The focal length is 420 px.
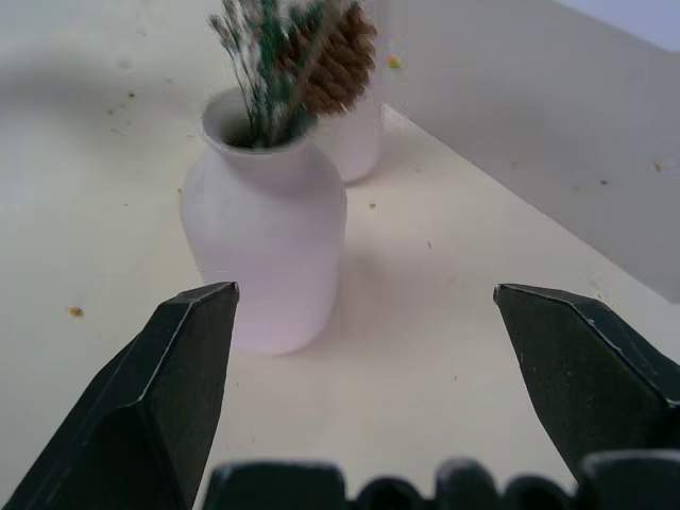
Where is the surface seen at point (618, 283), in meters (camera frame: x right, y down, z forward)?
(0.205, 0.021, 0.303)

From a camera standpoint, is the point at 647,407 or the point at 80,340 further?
the point at 80,340

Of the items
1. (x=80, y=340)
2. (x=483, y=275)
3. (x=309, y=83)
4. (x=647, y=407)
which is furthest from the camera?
(x=483, y=275)

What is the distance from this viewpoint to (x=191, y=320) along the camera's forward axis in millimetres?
74

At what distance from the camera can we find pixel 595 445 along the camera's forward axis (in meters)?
0.070

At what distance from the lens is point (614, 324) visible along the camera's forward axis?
0.229 feet

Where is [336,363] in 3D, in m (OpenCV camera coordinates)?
(0.001, 0.064, 0.246)

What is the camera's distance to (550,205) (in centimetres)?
34.6

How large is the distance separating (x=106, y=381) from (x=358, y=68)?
129mm

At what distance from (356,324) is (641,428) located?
204 mm

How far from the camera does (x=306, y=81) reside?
0.147 metres

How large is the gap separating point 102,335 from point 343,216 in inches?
6.45

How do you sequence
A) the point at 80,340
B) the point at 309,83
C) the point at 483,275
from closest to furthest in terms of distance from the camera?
the point at 309,83 → the point at 80,340 → the point at 483,275

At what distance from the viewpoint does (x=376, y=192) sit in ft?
1.108

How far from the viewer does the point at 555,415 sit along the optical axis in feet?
0.264

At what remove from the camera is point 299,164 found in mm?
163

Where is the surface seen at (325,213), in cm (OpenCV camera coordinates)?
(-0.4, -1.8, 18.1)

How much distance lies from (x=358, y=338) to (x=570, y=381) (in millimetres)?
185

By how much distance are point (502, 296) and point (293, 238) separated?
93mm

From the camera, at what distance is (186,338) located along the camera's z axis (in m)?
0.071

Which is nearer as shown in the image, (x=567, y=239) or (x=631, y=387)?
(x=631, y=387)

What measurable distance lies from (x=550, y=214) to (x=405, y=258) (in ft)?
0.450
